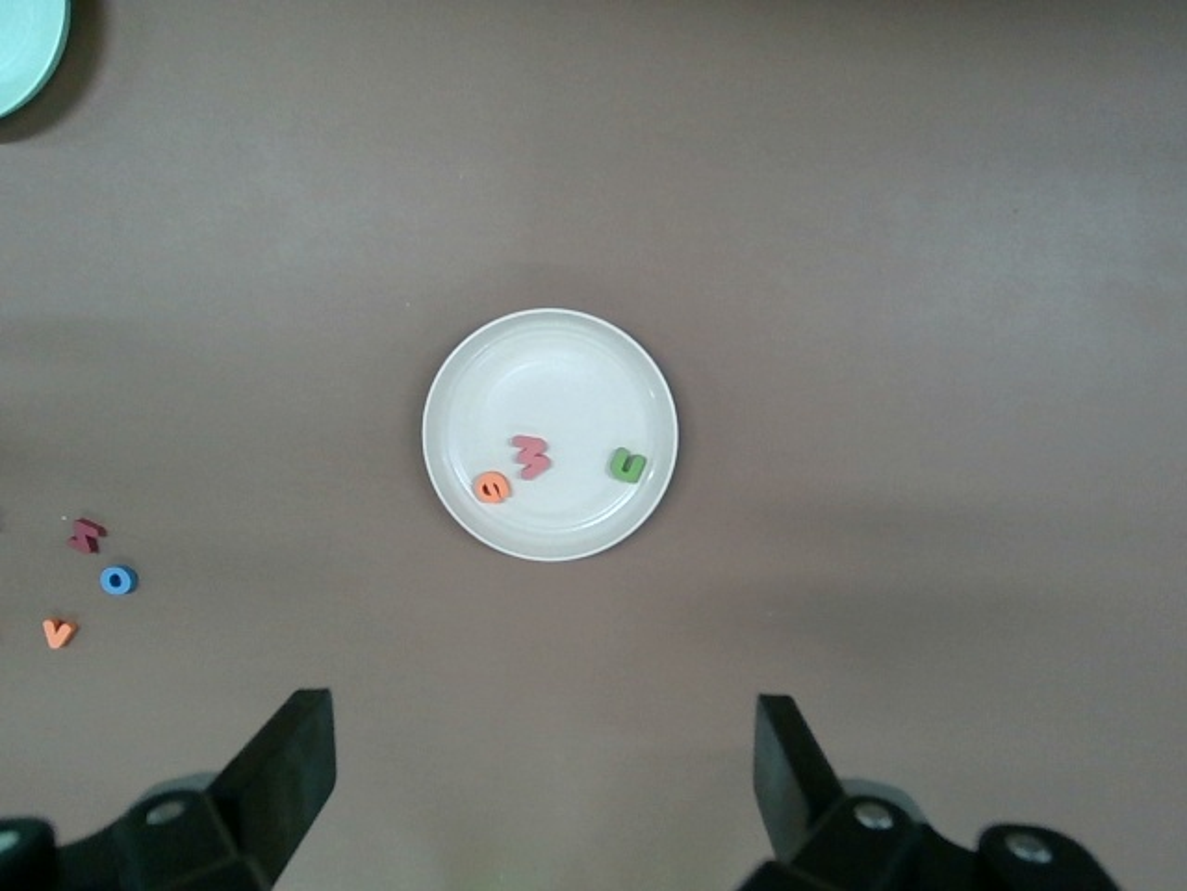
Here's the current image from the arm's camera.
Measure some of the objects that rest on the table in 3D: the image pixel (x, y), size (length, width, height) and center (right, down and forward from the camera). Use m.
1. white plate: [575, 381], [0.193, 0.193, 0.019], [-0.033, -0.007, 0.574] m

